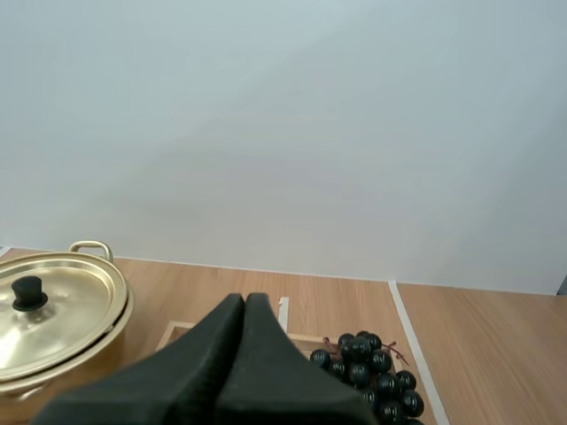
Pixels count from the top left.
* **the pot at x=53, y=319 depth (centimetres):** 32
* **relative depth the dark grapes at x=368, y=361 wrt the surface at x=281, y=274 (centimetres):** -21
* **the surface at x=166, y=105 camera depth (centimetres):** 44
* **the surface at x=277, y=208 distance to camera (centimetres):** 49
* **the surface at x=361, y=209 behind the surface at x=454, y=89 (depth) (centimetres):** 8
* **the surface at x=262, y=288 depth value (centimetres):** 50
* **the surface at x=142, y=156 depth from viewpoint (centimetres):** 47
